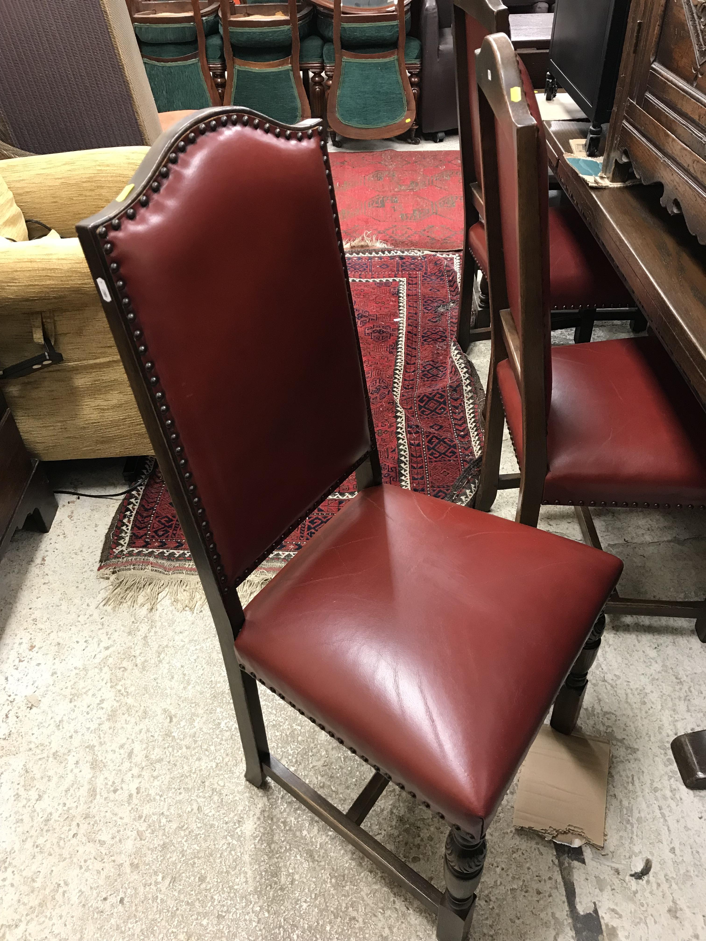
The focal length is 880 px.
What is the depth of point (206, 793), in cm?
142.1
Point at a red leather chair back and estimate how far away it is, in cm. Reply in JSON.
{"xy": [239, 326], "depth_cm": 101.4}
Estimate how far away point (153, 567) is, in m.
1.788
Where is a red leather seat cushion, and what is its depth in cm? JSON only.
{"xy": [427, 638], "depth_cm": 109.0}
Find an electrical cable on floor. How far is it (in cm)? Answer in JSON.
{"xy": [106, 494], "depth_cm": 198.6}
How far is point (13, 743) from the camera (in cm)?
150.8
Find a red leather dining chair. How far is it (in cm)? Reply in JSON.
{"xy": [280, 451], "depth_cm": 112.7}
